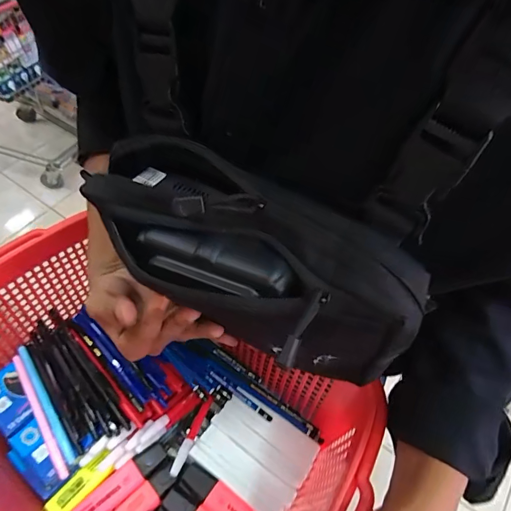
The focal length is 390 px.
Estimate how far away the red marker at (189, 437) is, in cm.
42.0
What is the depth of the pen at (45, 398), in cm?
41.5
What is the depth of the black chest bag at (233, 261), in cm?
25.7
